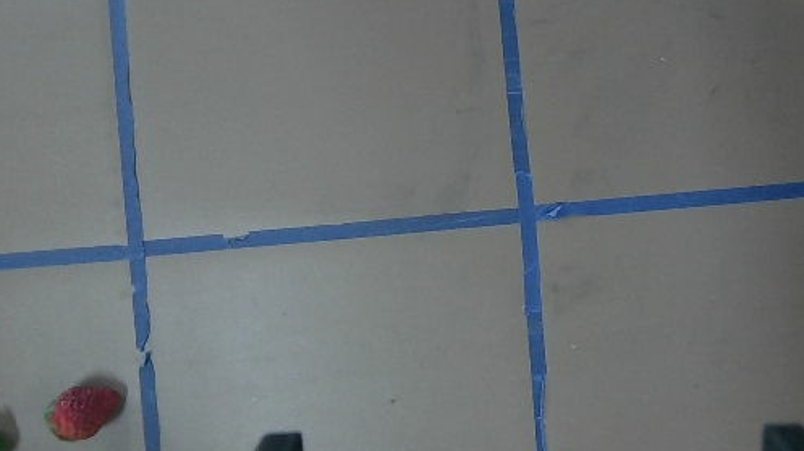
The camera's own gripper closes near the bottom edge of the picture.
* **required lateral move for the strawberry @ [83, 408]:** left
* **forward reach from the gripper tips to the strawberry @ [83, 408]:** 268 millimeters
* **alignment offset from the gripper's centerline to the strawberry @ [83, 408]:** 243 millimeters to the left, 108 millimeters down
